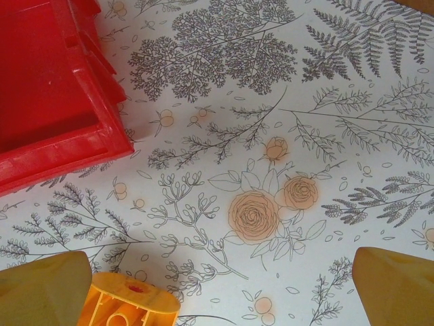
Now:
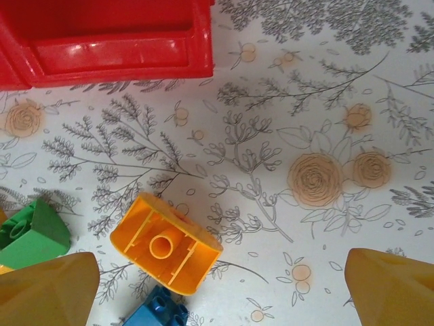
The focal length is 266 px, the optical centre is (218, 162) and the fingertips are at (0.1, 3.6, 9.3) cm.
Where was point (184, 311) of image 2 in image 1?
out of view
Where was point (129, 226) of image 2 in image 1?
[88, 311]
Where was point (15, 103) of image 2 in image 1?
out of view
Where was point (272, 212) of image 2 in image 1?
[222, 256]
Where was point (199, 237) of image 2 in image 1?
[151, 304]
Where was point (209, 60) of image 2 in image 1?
[125, 141]
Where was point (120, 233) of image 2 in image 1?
[83, 319]
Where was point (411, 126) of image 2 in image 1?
[323, 145]
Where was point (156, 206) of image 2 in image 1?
[106, 286]
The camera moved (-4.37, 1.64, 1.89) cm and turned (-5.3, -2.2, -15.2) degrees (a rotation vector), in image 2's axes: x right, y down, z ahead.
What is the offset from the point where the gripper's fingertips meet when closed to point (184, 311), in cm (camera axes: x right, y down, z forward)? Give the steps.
Same point in image 1: out of view, so can't triangulate
Estimated depth ≈ 17.7 cm
Right of the camera = (x - centre x) * depth / focal length = (184 - 218) * 17.7 / 266 = -2.3 cm
Down from the camera = (y - centre y) * depth / focal length = (311 - 162) * 17.7 / 266 = 9.9 cm
Offset = (right, down, depth) - fingertips = (-2.3, 9.9, 17.7) - (0.1, 3.6, 9.3) = (-2.4, 6.3, 8.4) cm
Between the fingers? no
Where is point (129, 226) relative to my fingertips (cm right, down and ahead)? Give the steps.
Same point in image 1: (88, 311)
Lens distortion: small
Corrected for the turn = (88, 311) rotated by (5.3, 2.2, 15.2) degrees = (76, 243)
Disparity in x = 76 - 129 = -53 px
Pixels from centre = 76 - 218 = -142 px
Depth = (focal length * move right - pixels from centre * move ahead) / disparity = (266 * (-4.37) - (-142) * 1.89) / (-53) = (-1162.42 - (-268.38)) / (-53) = -894.04 / (-53) = 16.9 cm
Right of the camera = (x - centre x) * depth / focal length = (129 - 218) * 16.9 / 266 = -5.7 cm
Down from the camera = (y - centre y) * depth / focal length = (226 - 162) * 16.9 / 266 = 4.1 cm
Offset = (right, down, depth) - fingertips = (-5.7, 4.1, 16.9) - (0.1, 3.6, 9.3) = (-5.8, 0.5, 7.6) cm
Between the fingers? no
